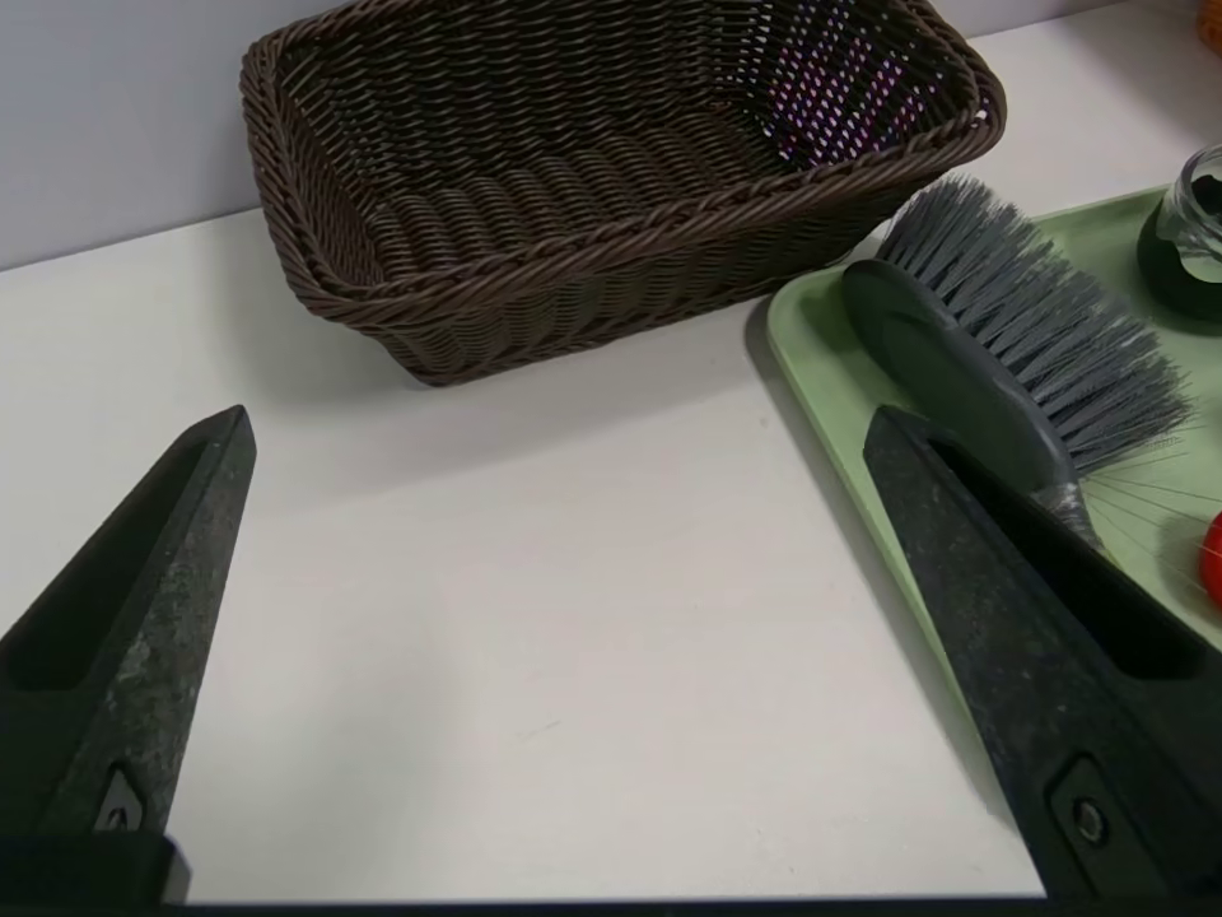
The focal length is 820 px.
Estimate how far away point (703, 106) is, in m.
0.476
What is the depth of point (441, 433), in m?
0.388
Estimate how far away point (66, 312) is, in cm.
46.4
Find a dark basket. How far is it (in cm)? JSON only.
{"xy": [600, 167], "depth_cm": 46.0}
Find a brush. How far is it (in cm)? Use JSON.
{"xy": [1021, 331], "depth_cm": 32.3}
